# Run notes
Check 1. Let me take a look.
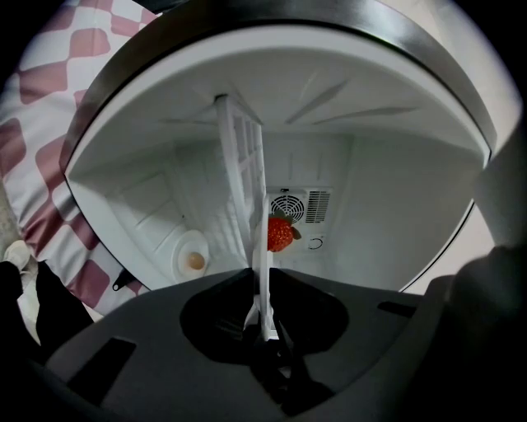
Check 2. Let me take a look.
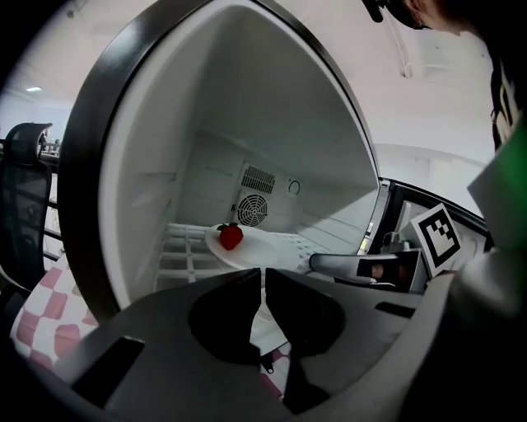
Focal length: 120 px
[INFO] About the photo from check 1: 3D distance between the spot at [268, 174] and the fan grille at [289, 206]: 81 millimeters
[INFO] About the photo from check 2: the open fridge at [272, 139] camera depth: 187 millimeters
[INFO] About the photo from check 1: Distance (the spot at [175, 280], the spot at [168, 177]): 232 millimeters
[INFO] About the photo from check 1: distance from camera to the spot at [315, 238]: 321 millimeters
